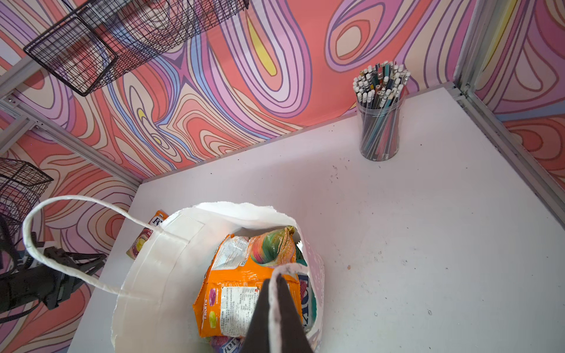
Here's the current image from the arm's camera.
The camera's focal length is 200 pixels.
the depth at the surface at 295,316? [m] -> 0.068m.
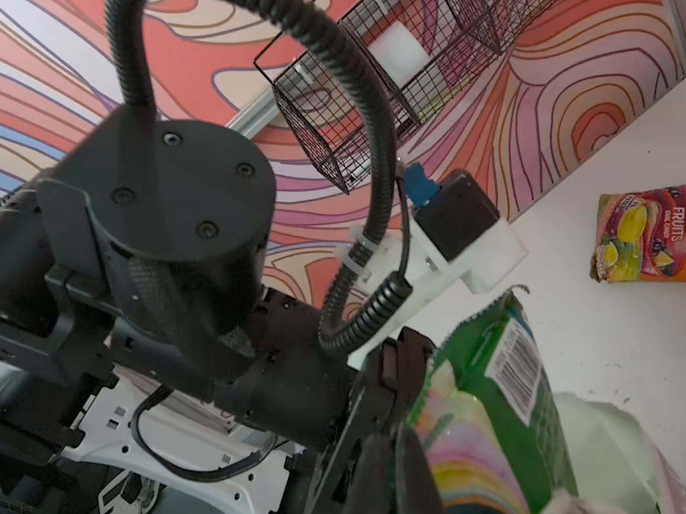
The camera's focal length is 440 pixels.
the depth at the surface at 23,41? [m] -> 0.536m.
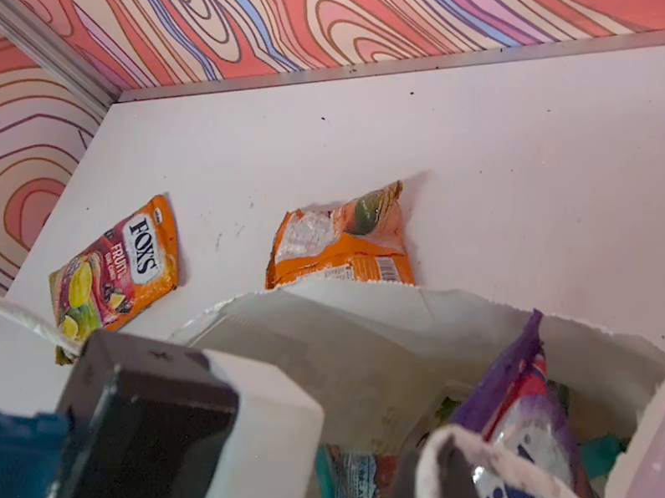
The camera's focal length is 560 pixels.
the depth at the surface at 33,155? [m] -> 0.863m.
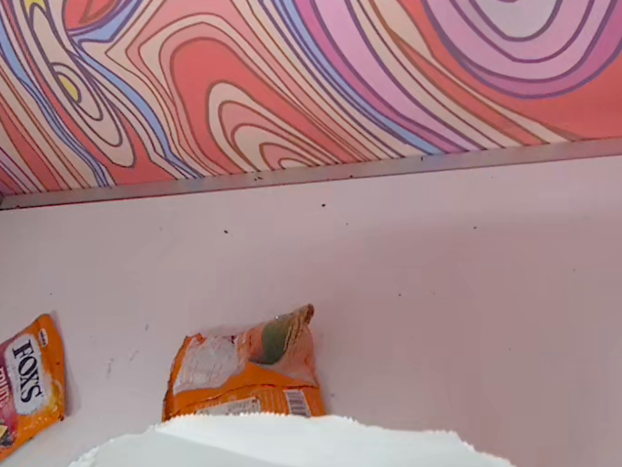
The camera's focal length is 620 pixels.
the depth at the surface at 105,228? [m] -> 0.745m.
